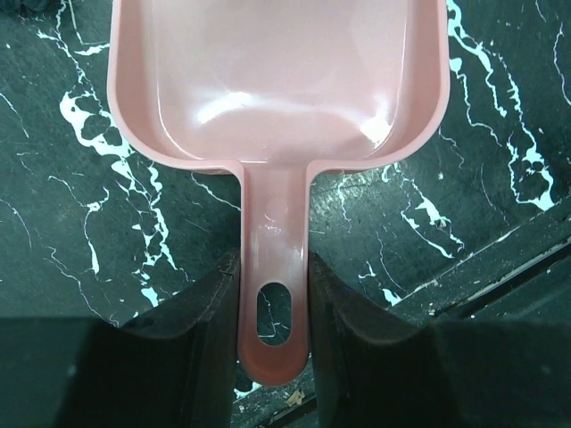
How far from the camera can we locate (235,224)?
0.650ft

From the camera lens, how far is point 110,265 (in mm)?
200

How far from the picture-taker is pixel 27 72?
17.7 cm

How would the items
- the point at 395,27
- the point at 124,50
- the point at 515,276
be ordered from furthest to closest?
the point at 515,276, the point at 395,27, the point at 124,50

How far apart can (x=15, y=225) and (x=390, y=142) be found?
8.14 inches

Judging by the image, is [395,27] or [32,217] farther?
[32,217]

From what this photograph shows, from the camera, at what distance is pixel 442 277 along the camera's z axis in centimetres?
21.2

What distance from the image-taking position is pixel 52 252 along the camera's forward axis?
19.7 centimetres

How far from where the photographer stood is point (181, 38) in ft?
0.547

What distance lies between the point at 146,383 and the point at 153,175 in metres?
0.174

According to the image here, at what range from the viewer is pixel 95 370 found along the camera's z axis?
1.26 inches

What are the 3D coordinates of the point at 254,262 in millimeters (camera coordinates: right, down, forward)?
(-9, 17, 132)

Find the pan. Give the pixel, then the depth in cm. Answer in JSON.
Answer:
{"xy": [276, 80], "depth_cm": 17.3}

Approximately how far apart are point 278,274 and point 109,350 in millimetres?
100

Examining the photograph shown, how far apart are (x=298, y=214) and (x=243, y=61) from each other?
0.087 meters

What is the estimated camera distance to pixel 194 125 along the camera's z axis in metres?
0.172

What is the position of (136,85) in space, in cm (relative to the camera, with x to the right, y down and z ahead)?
(-6.4, -5.9, 15.6)

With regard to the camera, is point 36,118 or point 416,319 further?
point 416,319
